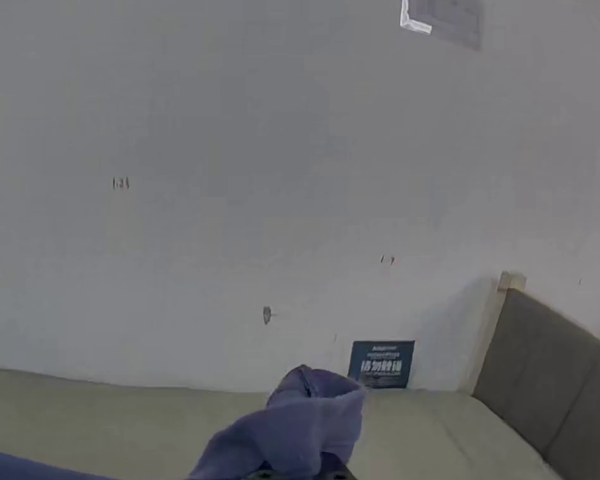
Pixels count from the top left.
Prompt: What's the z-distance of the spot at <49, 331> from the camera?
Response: approx. 72.7 centimeters

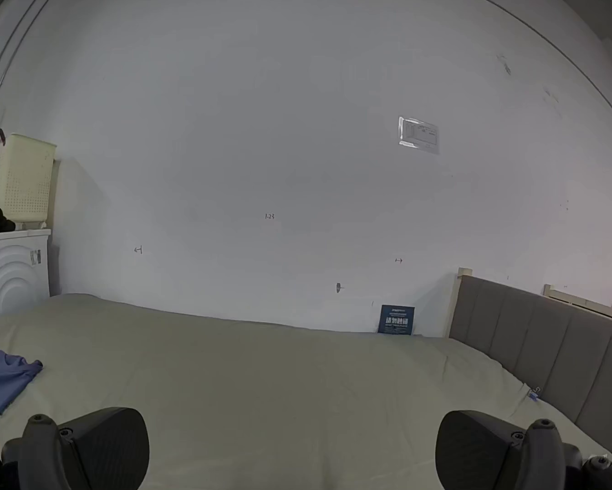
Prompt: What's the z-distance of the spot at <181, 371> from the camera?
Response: approx. 56.0 centimeters

